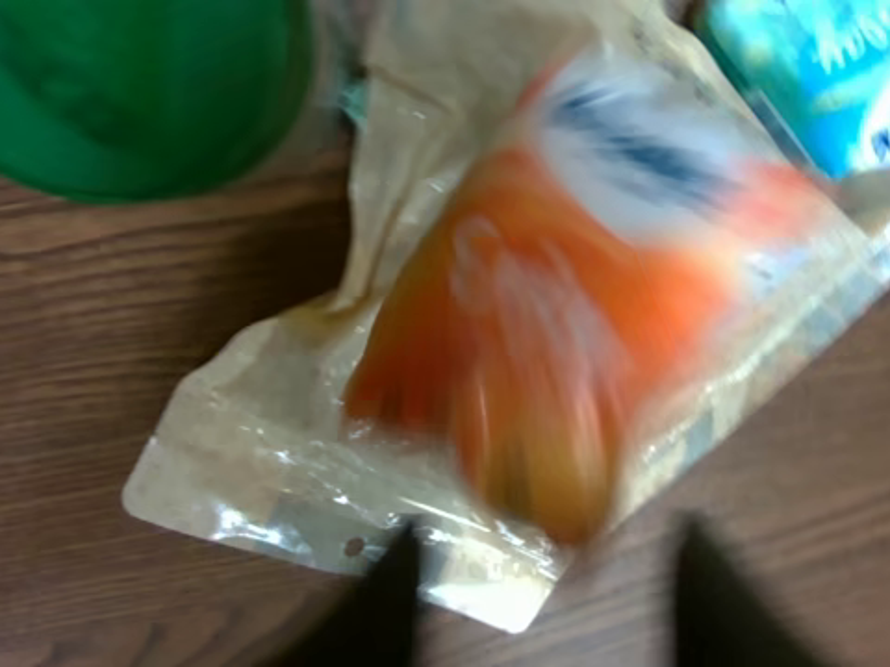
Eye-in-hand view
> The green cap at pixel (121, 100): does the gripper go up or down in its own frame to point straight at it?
Up.
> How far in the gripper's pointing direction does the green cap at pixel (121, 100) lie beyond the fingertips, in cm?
3.6 cm.
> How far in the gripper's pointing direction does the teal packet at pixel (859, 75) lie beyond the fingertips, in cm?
10.8 cm.
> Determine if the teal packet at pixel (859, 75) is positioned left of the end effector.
No.
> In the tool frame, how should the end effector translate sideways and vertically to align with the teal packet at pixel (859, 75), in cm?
Right 9.4 cm / up 6.4 cm.
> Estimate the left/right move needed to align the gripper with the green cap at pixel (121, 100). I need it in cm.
Left 6.6 cm.
